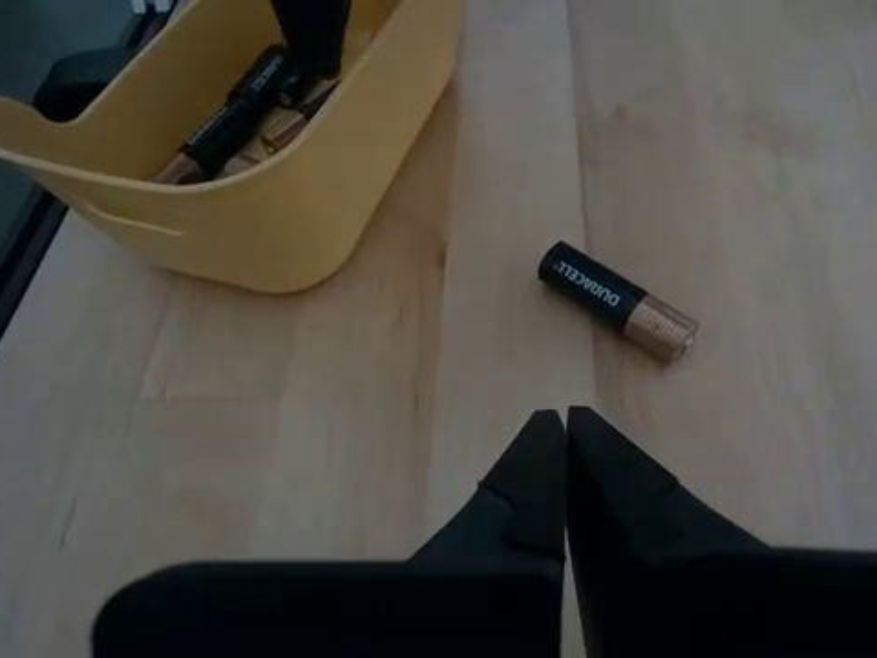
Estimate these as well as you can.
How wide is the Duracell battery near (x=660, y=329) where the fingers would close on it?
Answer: 1.4 centimetres.
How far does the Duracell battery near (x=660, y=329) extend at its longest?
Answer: 5.0 centimetres.
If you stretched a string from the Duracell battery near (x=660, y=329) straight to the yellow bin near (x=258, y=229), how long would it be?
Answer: 11.4 centimetres.
